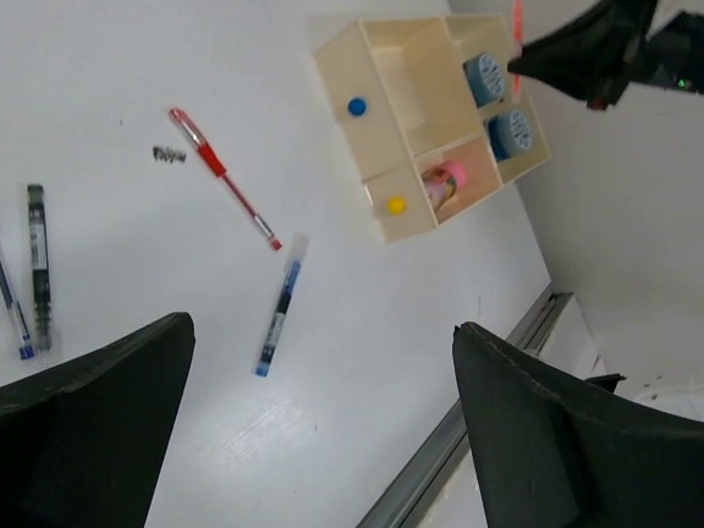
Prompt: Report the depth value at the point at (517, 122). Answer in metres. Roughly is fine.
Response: About 0.67m.

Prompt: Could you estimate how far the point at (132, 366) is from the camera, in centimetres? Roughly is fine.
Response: About 11cm.

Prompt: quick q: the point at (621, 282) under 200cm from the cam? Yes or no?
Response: Yes.

